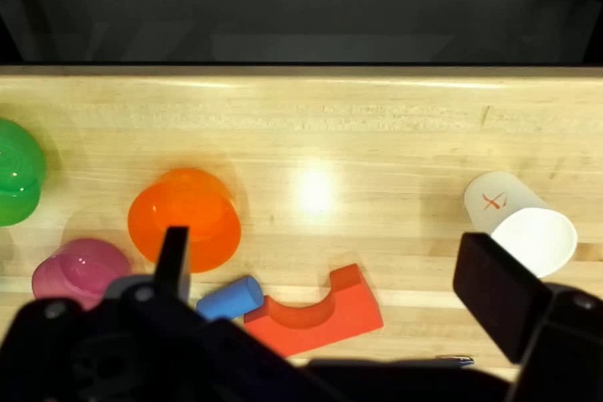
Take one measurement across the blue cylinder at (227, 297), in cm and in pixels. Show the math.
True size ≈ 4.0 cm
Opposite edges: (222, 286), (238, 317)
Size in pixels = √((238 − 222)² + (317 − 286)²) = 35 px
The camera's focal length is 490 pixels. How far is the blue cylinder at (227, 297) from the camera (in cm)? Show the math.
Depth = focal length × true size / size in pixels = 490 × 4.0 / 35 = 56.0 cm
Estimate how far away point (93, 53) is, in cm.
143.8
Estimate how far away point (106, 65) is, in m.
0.49
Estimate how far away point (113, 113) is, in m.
0.49
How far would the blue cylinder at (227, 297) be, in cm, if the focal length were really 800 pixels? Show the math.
Depth = focal length × true size / size in pixels = 800 × 4.0 / 35 = 91.4 cm
